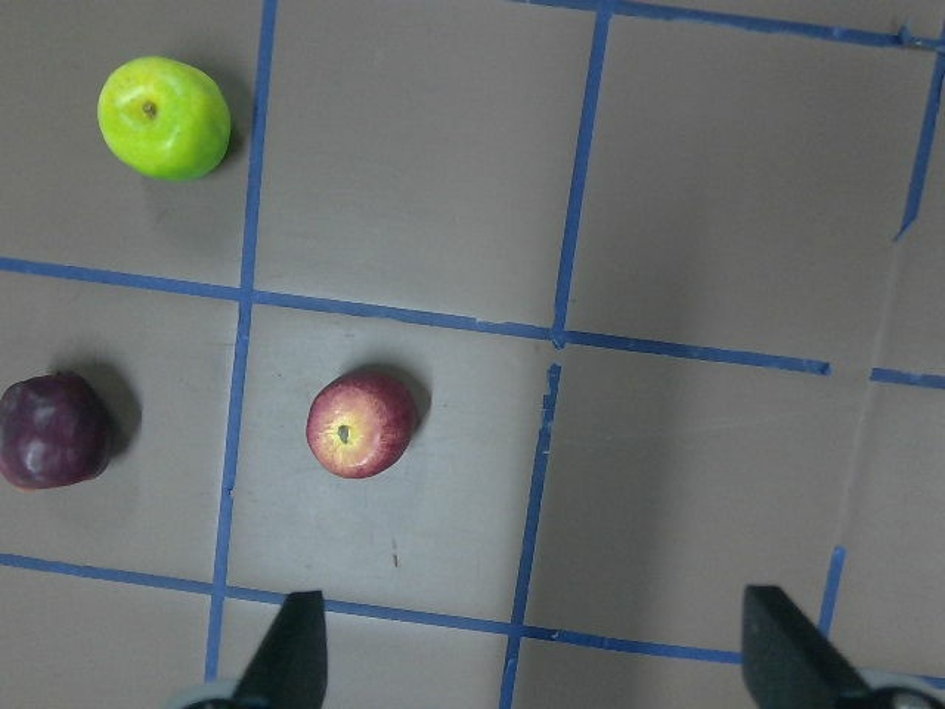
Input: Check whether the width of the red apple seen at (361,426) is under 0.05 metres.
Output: No
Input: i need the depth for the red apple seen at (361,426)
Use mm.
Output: 469 millimetres
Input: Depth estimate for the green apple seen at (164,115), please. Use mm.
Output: 442 millimetres
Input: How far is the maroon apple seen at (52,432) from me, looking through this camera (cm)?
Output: 47 centimetres
